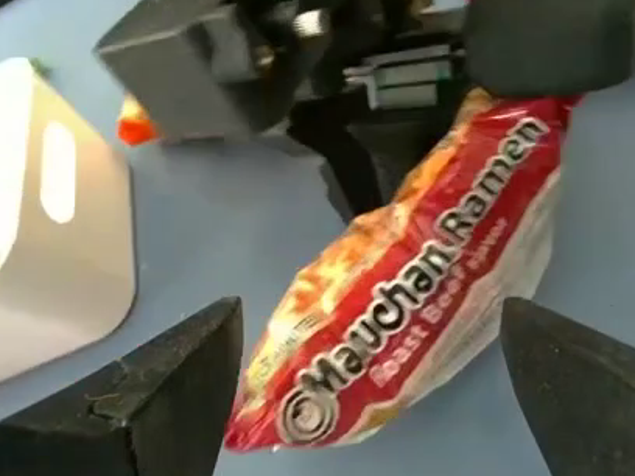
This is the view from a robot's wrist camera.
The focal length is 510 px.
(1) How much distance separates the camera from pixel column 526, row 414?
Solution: approx. 0.095 m
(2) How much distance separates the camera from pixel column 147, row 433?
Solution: approx. 0.064 m
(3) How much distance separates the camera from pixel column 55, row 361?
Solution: approx. 0.275 m
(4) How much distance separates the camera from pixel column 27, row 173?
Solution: approx. 0.220 m
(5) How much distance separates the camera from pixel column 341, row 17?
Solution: approx. 0.143 m
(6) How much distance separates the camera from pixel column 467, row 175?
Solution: approx. 0.134 m
